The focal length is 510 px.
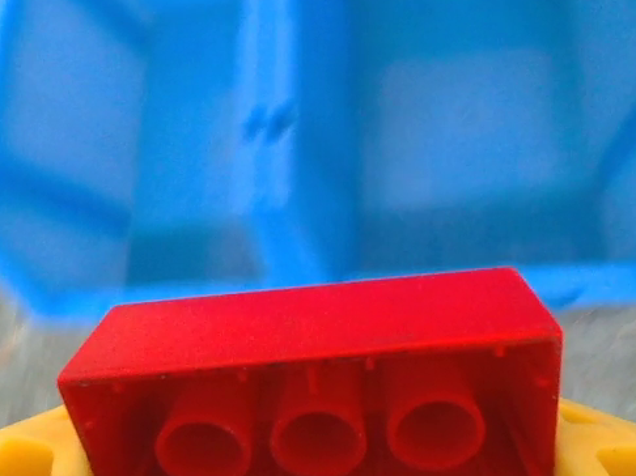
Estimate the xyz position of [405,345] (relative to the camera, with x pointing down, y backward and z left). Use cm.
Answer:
(1.3, -6.1, -1.0)

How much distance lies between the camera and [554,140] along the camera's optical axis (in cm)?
26.9

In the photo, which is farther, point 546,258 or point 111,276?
point 111,276

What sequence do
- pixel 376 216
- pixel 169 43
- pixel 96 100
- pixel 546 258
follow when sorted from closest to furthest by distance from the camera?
pixel 546 258 < pixel 376 216 < pixel 96 100 < pixel 169 43

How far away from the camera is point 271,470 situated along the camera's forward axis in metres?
0.070

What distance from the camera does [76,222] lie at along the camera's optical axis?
0.953 ft

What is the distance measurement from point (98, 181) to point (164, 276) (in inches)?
2.72

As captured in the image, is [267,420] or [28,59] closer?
[267,420]

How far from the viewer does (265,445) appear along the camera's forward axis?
70mm

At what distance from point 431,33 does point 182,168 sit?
0.581 feet

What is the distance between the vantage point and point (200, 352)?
64mm

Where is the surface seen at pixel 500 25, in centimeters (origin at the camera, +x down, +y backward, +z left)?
(-12.5, -29.3, -10.7)

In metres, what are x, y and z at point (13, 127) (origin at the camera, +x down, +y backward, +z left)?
(-0.055, -0.255, 0.150)

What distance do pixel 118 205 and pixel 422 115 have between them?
7.64 inches

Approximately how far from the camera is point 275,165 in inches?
7.48

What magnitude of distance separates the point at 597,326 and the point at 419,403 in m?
0.225

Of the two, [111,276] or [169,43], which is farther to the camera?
[169,43]

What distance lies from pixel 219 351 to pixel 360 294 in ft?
0.068

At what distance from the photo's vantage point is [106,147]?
0.316 meters

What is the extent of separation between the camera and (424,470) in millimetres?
68

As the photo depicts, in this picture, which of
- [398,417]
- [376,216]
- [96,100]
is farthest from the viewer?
[96,100]

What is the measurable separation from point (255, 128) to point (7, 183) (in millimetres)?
138

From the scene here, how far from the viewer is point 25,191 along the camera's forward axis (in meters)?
0.260
